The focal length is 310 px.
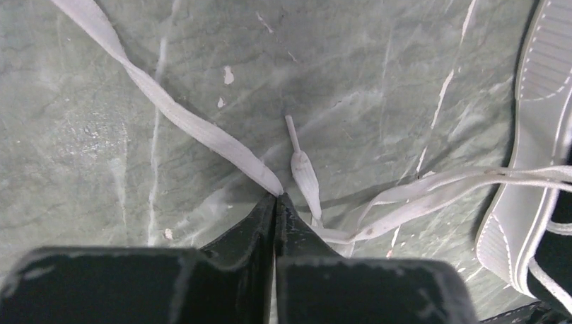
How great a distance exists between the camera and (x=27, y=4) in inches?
3.34

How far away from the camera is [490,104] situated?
0.158 meters

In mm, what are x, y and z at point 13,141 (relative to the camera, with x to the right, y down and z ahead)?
(-93, -7, 104)

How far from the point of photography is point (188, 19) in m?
0.098

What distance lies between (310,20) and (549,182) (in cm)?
13.4

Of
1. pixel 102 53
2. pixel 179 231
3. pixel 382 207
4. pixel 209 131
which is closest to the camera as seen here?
pixel 102 53

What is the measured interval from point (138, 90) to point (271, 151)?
58 millimetres

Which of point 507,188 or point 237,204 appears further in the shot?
point 507,188

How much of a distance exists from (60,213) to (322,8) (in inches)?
5.14

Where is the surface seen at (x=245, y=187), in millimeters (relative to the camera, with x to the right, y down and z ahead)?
(-19, 12, 144)

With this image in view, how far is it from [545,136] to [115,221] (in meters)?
0.205

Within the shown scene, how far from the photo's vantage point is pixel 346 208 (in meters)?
0.173

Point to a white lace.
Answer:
(196, 128)

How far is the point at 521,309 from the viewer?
1.256ft

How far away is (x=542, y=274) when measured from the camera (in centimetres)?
17.8

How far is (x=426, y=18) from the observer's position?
12.0 centimetres

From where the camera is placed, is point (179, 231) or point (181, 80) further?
point (179, 231)

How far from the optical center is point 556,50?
126 mm
